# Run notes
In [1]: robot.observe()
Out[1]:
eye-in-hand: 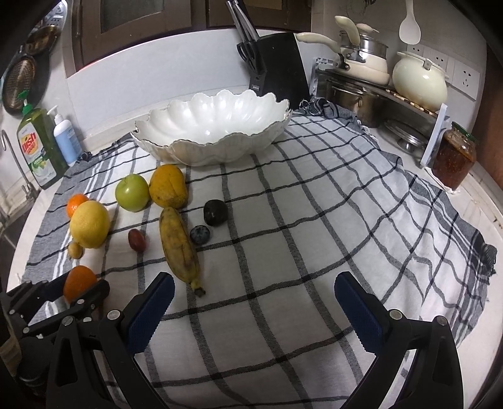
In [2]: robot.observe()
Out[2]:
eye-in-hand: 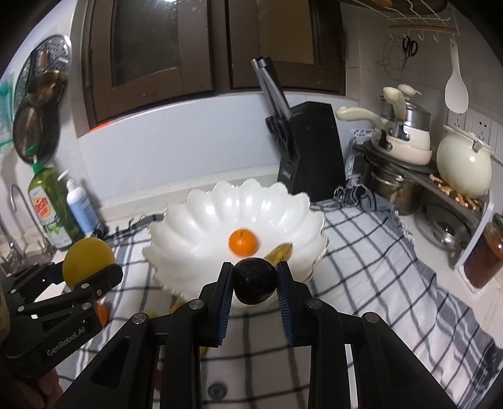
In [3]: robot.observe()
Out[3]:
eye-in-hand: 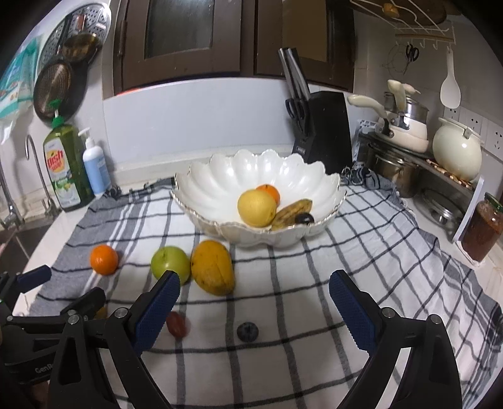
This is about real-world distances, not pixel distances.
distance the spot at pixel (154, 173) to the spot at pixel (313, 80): 55.8cm
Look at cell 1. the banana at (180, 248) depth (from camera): 16.4cm
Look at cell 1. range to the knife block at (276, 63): 35.1cm
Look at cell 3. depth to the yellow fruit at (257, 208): 26.9cm
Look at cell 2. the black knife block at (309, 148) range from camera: 36.0cm
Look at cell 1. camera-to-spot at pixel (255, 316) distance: 14.6cm
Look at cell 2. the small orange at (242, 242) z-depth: 30.0cm
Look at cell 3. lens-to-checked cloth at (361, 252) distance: 26.5cm
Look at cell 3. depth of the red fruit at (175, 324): 15.9cm
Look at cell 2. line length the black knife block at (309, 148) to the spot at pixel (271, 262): 23.6cm
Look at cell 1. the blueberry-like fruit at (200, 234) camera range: 18.8cm
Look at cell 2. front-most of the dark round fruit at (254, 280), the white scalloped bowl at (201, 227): The dark round fruit
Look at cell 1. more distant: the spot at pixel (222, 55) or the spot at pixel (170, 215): The spot at pixel (222, 55)
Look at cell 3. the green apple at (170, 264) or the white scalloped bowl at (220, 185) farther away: The white scalloped bowl
